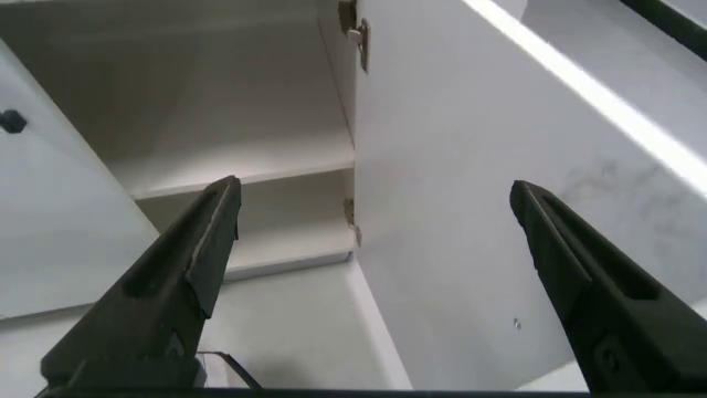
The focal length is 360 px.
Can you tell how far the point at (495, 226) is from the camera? ~0.273 m
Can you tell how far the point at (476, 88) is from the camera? ~0.250 m
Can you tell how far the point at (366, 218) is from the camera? ~0.655 m
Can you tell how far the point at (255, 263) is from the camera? ~0.795 m
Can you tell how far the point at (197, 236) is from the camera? ~0.096 m
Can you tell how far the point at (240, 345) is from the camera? ~0.798 m
